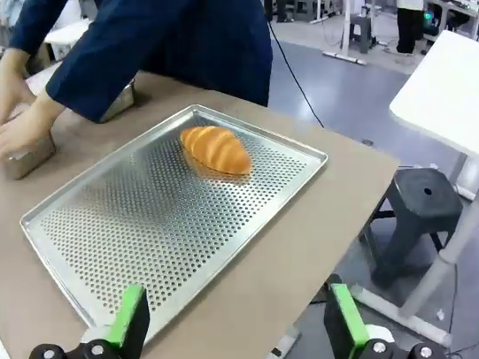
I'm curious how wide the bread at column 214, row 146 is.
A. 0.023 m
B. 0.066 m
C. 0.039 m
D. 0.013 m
B. 0.066 m

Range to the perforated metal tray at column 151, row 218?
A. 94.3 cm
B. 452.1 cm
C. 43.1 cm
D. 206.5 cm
C. 43.1 cm

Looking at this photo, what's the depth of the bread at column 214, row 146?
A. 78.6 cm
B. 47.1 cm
B. 47.1 cm

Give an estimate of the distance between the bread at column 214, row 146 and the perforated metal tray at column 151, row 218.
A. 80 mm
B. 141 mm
B. 141 mm

